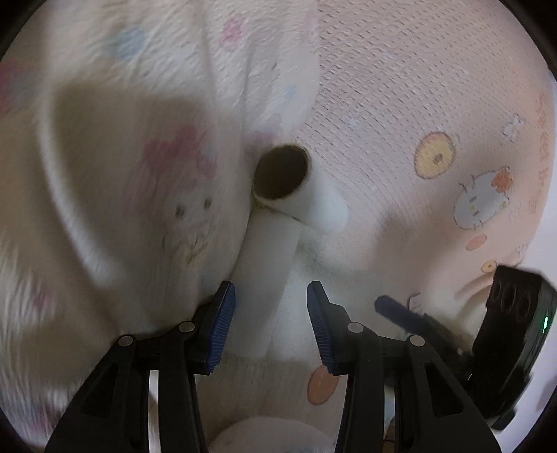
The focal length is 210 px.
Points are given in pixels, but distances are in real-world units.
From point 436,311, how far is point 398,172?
455 mm

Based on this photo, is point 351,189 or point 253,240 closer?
point 253,240

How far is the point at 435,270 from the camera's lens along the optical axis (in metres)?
0.375

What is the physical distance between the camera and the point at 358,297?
0.242 metres

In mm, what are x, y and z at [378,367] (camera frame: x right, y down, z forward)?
(34, 45, 54)

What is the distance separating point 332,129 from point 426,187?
0.466 ft

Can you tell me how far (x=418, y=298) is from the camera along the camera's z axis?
346 mm

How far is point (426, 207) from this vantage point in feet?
0.763

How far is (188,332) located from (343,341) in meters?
0.060

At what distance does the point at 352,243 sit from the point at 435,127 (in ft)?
0.526

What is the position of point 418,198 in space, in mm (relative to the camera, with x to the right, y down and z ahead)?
(176, -40, 219)

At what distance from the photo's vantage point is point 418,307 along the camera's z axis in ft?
1.125

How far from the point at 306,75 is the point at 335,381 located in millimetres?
293

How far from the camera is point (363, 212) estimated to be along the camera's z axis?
0.746 ft

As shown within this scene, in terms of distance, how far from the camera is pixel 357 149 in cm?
17.6

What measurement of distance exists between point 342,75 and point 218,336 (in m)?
0.186

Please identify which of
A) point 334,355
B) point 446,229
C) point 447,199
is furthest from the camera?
point 446,229

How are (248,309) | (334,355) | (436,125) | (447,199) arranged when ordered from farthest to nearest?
(447,199)
(436,125)
(248,309)
(334,355)

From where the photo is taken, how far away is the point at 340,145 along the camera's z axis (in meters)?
0.174

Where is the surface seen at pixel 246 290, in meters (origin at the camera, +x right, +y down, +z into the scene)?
(-0.016, 0.034, 0.121)

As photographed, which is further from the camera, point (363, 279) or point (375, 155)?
point (363, 279)

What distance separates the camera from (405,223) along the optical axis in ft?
0.822
